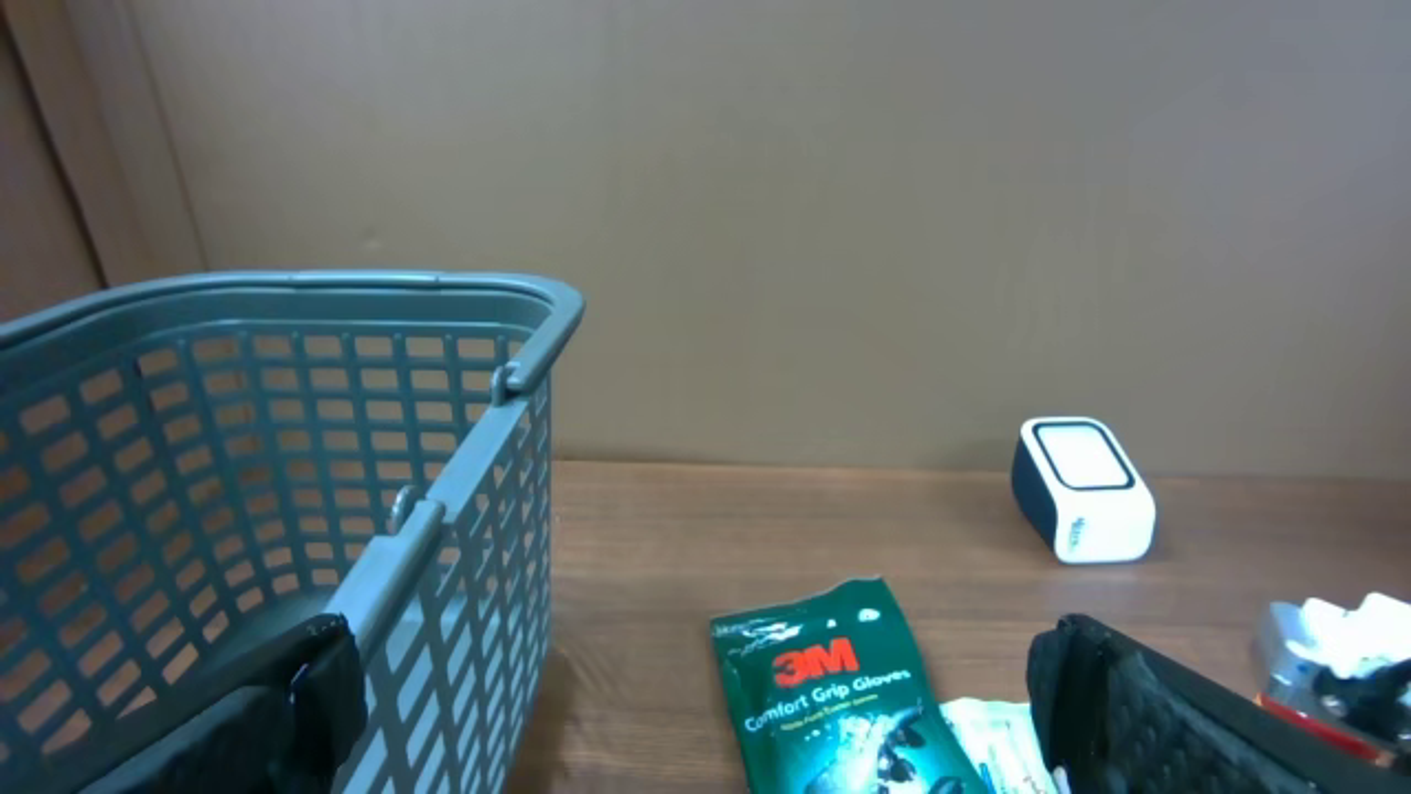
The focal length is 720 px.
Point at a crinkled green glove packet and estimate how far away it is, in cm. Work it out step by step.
Location: (834, 713)
Edges: (737, 735), (927, 683)
Size in pixels = √((927 - 737)² + (735 - 683)²) = 197 px
Real size ≈ 12.5 cm
Distance = focal length · real size / size in pixels = 720 · 12.5 / 197 = 45.7 cm
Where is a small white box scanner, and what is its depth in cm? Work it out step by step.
Location: (1085, 499)
Edges: (1034, 419), (1124, 560)
Size in pixels = √((1124 - 1034)² + (560 - 419)²) = 167 px
Real size ≈ 14.5 cm
Distance = focal length · real size / size in pixels = 720 · 14.5 / 167 = 62.5 cm
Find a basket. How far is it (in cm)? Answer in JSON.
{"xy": [248, 411], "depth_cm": 50.8}
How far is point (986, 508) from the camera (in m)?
0.71
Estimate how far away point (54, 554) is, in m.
0.39
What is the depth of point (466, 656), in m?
0.30
